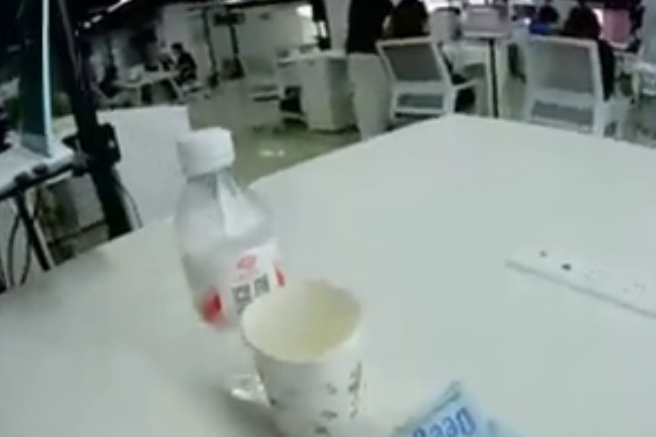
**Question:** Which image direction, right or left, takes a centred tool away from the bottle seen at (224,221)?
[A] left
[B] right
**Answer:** B

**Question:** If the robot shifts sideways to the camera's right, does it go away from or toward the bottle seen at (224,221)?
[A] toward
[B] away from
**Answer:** B

